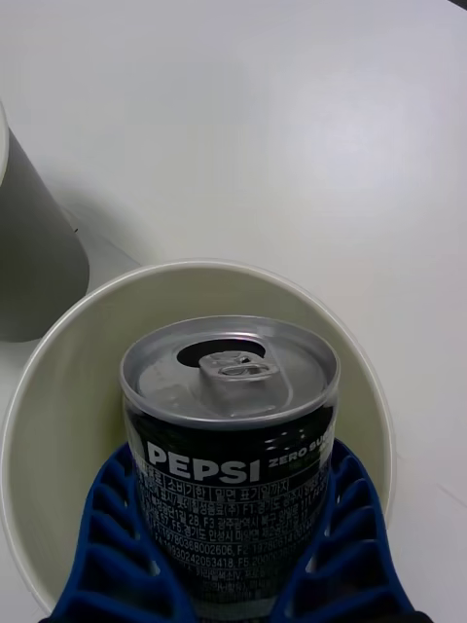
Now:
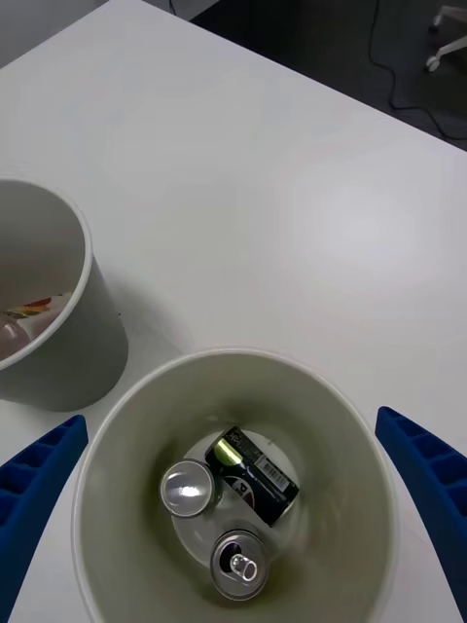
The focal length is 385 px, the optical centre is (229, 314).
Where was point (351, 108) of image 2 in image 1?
out of view
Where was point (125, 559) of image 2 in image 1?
[82, 506]
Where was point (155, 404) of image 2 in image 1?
[106, 332]
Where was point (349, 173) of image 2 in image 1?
[345, 55]
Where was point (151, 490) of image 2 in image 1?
[117, 425]
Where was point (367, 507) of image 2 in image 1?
[358, 443]
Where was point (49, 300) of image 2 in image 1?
out of view
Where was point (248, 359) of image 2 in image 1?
[217, 274]
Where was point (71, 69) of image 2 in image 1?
out of view
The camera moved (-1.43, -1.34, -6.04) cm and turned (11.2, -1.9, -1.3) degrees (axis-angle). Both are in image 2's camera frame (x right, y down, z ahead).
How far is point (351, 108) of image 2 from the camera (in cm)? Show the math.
In image 1: out of view, so can't triangulate
Depth by eye ≈ 75.1 cm
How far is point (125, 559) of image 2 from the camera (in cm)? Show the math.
In image 1: (82, 506)
Lens distortion: small
Corrected for the turn = (82, 506) rotated by (-11.2, 1.9, 1.3) degrees = (73, 604)
Parallax in x = 73 - 125 = -52 px
Pixels from centre = 73 - 229 = -156 px
Depth = (focal length × move right - pixels from centre × move ahead) / parallax = (385 × (-1.43) - (-156) × (-6.04)) / (-52) = (-550.55 - 942.24) / (-52) = -1492.79 / (-52) = 28.7 cm
